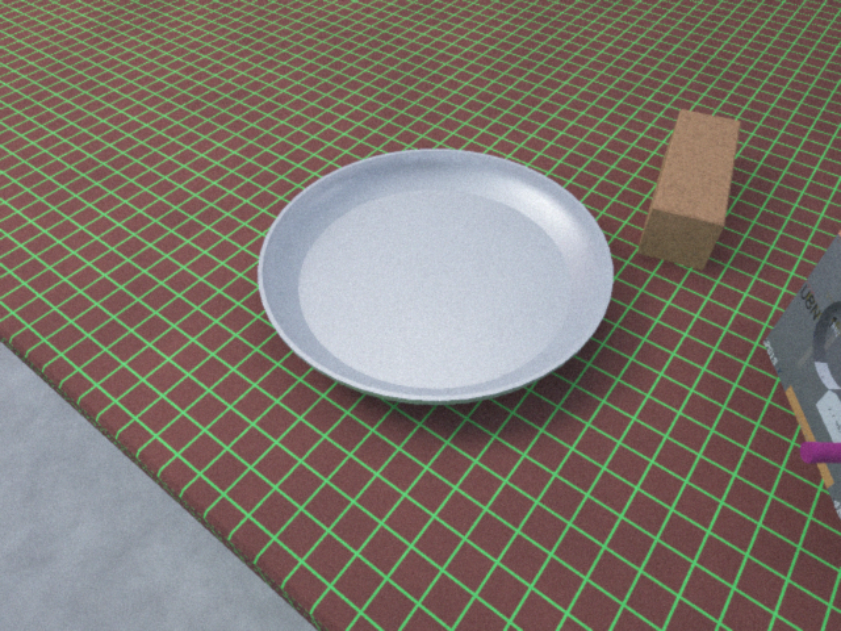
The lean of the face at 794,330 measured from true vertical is 0 degrees.
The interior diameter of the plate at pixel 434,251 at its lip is 0.149 m.
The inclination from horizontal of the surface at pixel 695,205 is 0 degrees.
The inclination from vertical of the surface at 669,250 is 0 degrees.
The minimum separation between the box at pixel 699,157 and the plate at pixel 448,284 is 0.022 m.
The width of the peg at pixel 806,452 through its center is 0.006 m.
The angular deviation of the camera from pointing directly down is 40 degrees.
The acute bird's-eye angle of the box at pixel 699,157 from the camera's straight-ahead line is 24 degrees.
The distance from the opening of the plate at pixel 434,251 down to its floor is 0.015 m.
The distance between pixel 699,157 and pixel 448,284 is 0.138 m.
